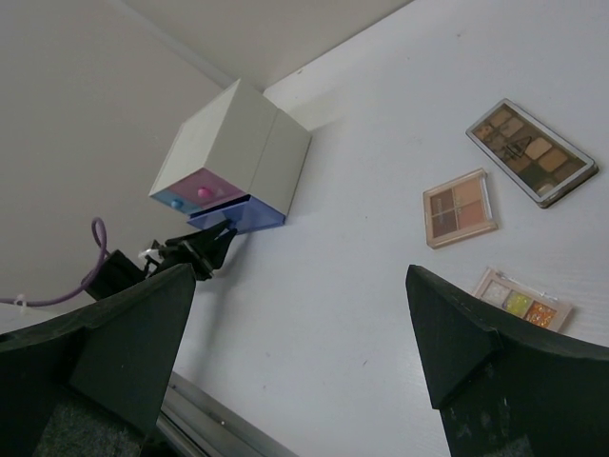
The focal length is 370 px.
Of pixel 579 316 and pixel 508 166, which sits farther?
pixel 508 166

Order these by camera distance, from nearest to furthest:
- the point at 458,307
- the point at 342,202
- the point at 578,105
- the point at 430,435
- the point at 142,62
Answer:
the point at 458,307 < the point at 430,435 < the point at 578,105 < the point at 342,202 < the point at 142,62

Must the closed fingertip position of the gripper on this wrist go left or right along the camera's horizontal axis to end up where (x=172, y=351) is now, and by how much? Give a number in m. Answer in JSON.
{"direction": "left", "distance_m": 0.043}

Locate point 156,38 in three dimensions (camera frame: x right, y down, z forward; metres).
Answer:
(-0.375, -0.449, 0.886)

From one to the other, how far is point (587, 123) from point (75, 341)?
394 mm

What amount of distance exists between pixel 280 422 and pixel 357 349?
132 millimetres

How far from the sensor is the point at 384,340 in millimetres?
374

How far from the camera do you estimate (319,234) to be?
532 mm

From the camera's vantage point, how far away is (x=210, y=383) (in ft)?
1.86

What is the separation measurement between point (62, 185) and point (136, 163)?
0.15 meters

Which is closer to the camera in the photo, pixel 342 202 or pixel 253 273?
pixel 342 202

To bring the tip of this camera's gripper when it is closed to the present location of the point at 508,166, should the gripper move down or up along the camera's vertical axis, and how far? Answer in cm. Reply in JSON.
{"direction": "up", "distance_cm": 7.6}

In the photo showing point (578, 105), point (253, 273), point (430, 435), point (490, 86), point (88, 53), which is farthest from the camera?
point (88, 53)

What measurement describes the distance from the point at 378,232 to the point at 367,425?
0.677 ft

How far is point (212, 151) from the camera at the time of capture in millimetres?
537

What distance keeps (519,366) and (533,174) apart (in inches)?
12.47

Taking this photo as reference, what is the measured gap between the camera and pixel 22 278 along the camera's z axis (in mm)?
690

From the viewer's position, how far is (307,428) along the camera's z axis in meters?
0.39

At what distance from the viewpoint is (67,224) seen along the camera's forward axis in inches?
29.23

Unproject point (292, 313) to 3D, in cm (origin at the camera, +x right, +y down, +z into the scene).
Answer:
(-2.7, 11.7, 49.8)

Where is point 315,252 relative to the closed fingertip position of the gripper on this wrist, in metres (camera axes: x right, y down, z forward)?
(0.009, 0.018, 0.370)

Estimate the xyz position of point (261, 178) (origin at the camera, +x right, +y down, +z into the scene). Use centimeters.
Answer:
(-8.1, -7.4, 58.7)

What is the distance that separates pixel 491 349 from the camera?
0.247ft

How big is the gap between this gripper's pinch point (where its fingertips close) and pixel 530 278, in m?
0.24

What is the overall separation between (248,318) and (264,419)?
156mm

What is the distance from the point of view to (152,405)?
11.4 centimetres

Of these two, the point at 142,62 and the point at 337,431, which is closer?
the point at 337,431
